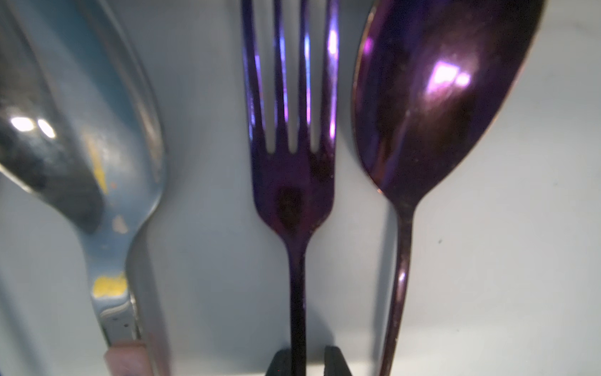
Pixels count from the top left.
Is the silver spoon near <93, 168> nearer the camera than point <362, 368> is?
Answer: Yes.
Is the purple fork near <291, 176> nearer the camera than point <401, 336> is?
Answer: Yes.
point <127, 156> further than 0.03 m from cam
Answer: Yes.
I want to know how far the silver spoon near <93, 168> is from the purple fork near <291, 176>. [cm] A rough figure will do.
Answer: My estimate is 5 cm.
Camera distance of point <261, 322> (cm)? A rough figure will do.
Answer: Approximately 9 cm.
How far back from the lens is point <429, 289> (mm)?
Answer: Roughly 88 mm from the viewpoint.
